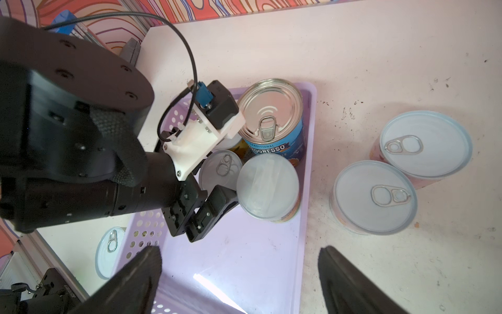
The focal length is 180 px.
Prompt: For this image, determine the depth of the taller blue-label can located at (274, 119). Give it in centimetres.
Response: 21.2 cm.

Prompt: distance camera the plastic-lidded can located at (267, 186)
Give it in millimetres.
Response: 212 mm.

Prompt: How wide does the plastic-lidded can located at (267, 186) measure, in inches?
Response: 3.0 in.

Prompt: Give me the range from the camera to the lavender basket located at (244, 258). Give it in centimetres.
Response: 27.3 cm.

